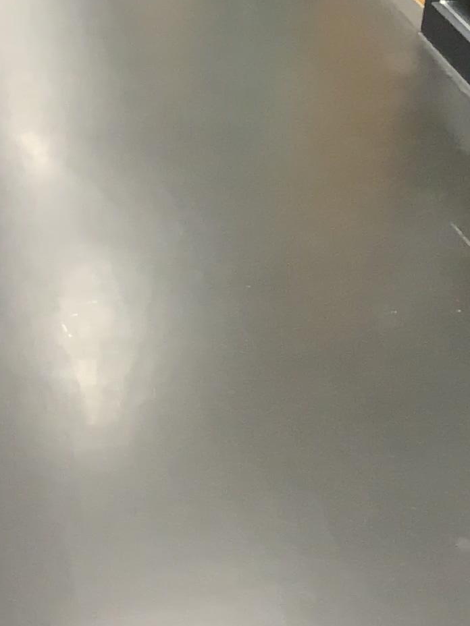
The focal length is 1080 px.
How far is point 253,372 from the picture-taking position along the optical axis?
2.14 metres

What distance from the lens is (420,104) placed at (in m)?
3.16

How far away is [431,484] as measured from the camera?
75.4 inches

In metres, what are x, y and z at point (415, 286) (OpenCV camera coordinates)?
(0.40, -0.06, 2.41)

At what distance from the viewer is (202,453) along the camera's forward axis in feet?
6.41

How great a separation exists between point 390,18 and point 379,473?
2.16 metres

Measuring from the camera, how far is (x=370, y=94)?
319 cm

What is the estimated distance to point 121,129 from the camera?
2.94 metres

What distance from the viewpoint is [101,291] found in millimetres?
2339

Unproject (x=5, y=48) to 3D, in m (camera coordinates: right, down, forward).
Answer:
(-0.70, -0.80, 3.34)

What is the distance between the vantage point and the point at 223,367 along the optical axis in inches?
84.8

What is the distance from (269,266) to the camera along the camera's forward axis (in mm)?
2449

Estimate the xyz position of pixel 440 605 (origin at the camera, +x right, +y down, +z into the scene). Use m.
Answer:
(0.33, 0.47, 1.70)
